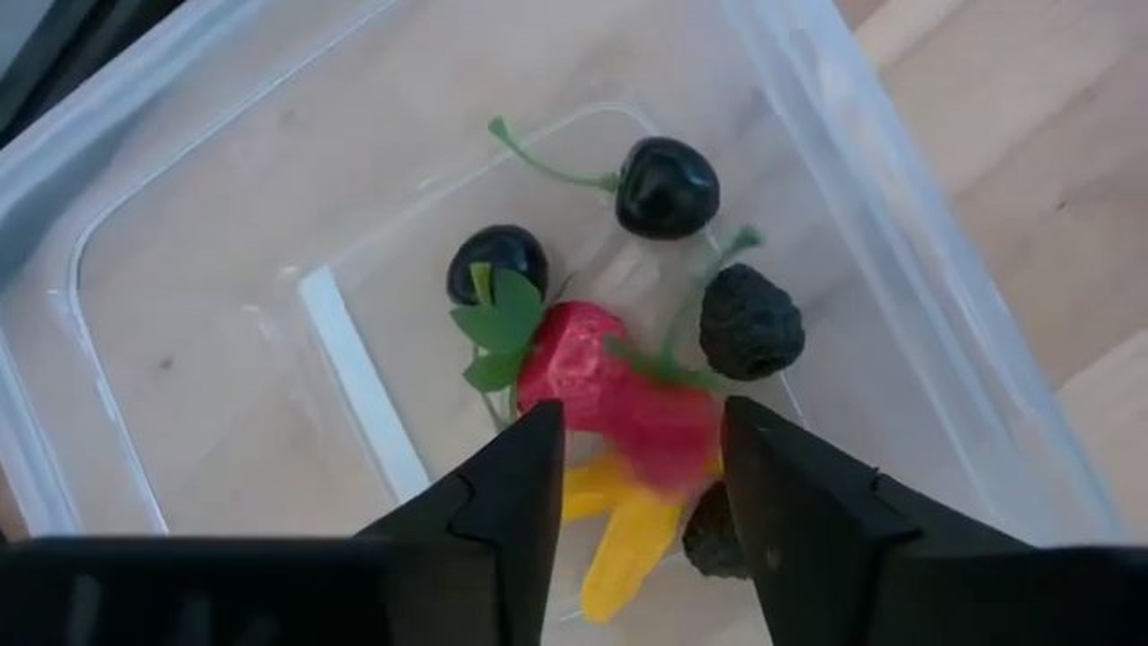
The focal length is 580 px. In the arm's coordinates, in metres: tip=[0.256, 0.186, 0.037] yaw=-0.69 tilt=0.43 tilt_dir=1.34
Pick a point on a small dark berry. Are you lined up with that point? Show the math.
Small dark berry: pixel (750, 332)
Going straight down, the gripper lands at: (647, 412)
Offset right in the image ≈ 0.023 m
Offset up in the image ≈ 0.019 m
Image right, in the arm's axes = (cos(yaw), sin(yaw)) = (cos(-0.69), sin(-0.69)) = (0.771, -0.637)
Image up, in the arm's axes = (-sin(yaw), cos(yaw)) = (0.637, 0.771)
Move = offset right × image right + offset up × image up = 0.023 × (0.771, -0.637) + 0.019 × (0.637, 0.771) = (0.030, 0.000) m
Target = tip + move = (0.256, 0.186) + (0.030, 0.000) = (0.286, 0.186) m
Length of the move = √(0.030² + 0.000²) = 0.030 m
Lined up (within 0.02 m)? 0.030 ≥ 0.02, so no
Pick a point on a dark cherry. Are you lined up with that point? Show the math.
Dark cherry: pixel (504, 244)
Going straight down, the gripper lands at: (647, 412)
Offset right in the image ≈ -0.035 m
Offset up in the image ≈ 0.041 m
Image right, in the arm's axes = (cos(yaw), sin(yaw)) = (cos(-0.69), sin(-0.69)) = (0.771, -0.637)
Image up, in the arm's axes = (-sin(yaw), cos(yaw)) = (0.637, 0.771)
Move = offset right × image right + offset up × image up = -0.035 × (0.771, -0.637) + 0.041 × (0.637, 0.771) = (-0.001, 0.054) m
Target = tip + move = (0.256, 0.186) + (-0.001, 0.054) = (0.255, 0.240) m
Length of the move = √((-0.001)² + 0.054²) = 0.054 m
Lined up (within 0.02 m)? 0.054 ≥ 0.02, so no
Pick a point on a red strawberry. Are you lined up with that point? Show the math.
Red strawberry: pixel (571, 374)
Going straight down, the gripper lands at: (647, 412)
Offset right in the image ≈ -0.018 m
Offset up in the image ≈ 0.009 m
Image right, in the arm's axes = (cos(yaw), sin(yaw)) = (cos(-0.69), sin(-0.69)) = (0.771, -0.637)
Image up, in the arm's axes = (-sin(yaw), cos(yaw)) = (0.637, 0.771)
Move = offset right × image right + offset up × image up = -0.018 × (0.771, -0.637) + 0.009 × (0.637, 0.771) = (-0.008, 0.018) m
Target = tip + move = (0.256, 0.186) + (-0.008, 0.018) = (0.248, 0.204) m
Length of the move = √((-0.008)² + 0.018²) = 0.01970 m
Lined up (within 0.02 m)? 0.01970 < 0.02, so yes
